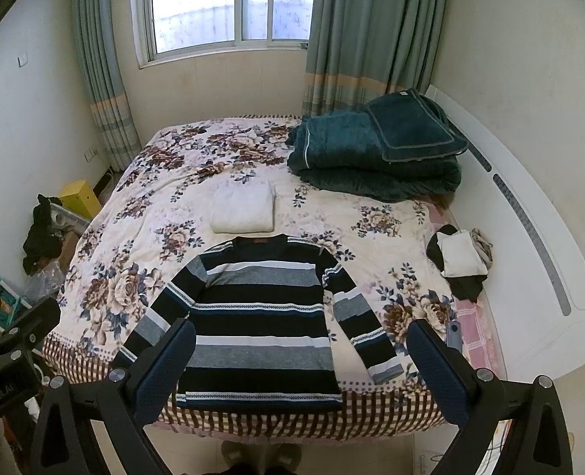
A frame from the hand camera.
Input: Which one's nearer, pixel x=168, y=273 or pixel x=312, y=80?
[A] pixel x=312, y=80 [B] pixel x=168, y=273
Output: [B]
Input: Could you check which is nearer to the camera, pixel x=449, y=150 or pixel x=435, y=80?
[A] pixel x=435, y=80 [B] pixel x=449, y=150
Output: [B]
Input: In this picture, how far from the camera is pixel x=124, y=131?
[A] 1.71 metres [B] 1.12 metres
Output: [A]
Input: What distance separates pixel x=310, y=111 from the camera?
[A] 1.65 metres [B] 0.92 metres
Output: [A]
Input: Give me the depth of pixel x=142, y=81.
[A] 1.49 metres [B] 2.15 metres
Output: [A]
